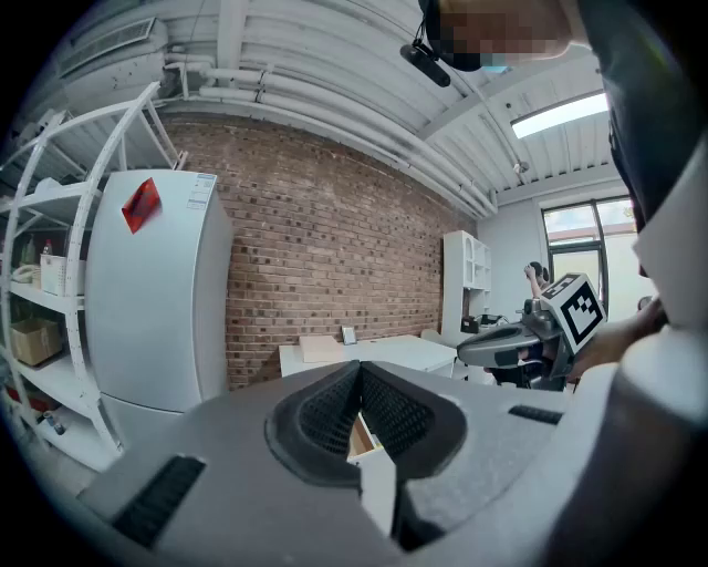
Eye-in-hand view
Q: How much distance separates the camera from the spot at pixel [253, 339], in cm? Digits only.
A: 97.5
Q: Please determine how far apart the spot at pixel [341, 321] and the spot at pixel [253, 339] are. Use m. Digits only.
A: 0.646
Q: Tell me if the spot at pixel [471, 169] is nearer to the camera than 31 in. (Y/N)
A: N.
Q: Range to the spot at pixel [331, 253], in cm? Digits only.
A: 126.0
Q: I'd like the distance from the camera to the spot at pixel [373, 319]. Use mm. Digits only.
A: 1436
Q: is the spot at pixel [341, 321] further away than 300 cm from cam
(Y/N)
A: N.
